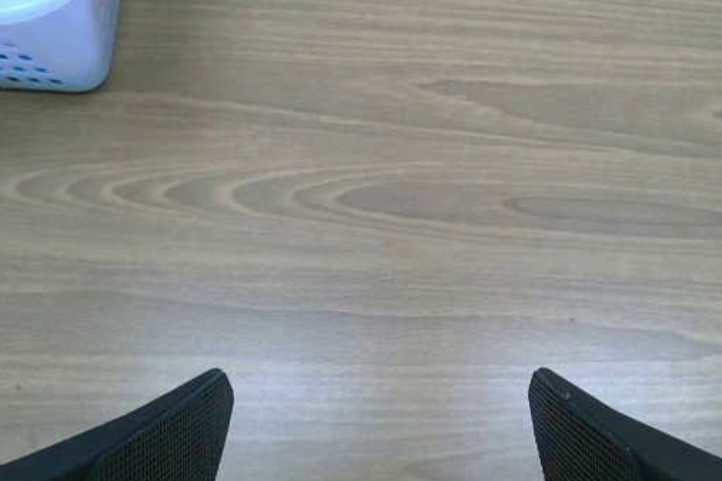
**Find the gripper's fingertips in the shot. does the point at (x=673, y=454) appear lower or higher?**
Lower.

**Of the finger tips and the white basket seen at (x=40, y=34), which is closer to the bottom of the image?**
The finger tips.

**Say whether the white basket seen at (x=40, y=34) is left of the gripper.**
Yep.

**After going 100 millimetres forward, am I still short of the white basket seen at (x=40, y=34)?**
Yep.

